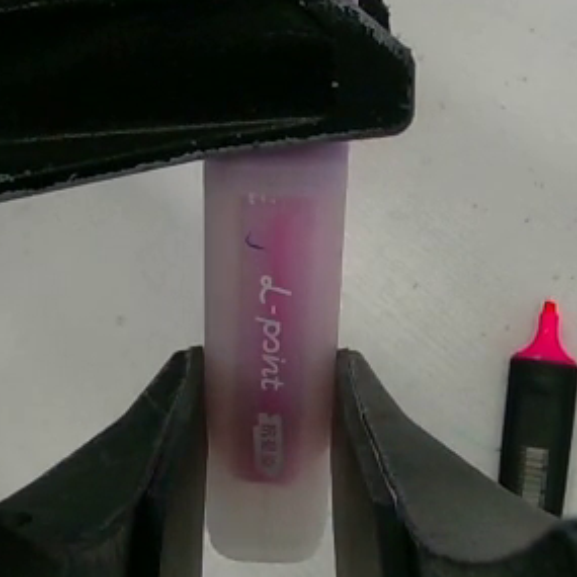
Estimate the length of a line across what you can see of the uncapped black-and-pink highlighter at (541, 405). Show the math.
Actual size ≈ 2.5 cm
Edges: (506, 402), (573, 409)
Apparent size = √((573 - 506)² + (409 - 402)²) = 67 px
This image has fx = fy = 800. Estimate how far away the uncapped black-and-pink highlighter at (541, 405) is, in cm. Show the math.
Depth = focal length × actual size / apparent size = 800 × 2.5 / 67 = 29.9 cm
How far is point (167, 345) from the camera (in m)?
0.39
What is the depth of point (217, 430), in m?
0.14
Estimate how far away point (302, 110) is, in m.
0.11
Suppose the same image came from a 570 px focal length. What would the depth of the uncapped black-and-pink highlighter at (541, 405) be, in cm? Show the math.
Depth = focal length × actual size / apparent size = 570 × 2.5 / 67 = 21.3 cm
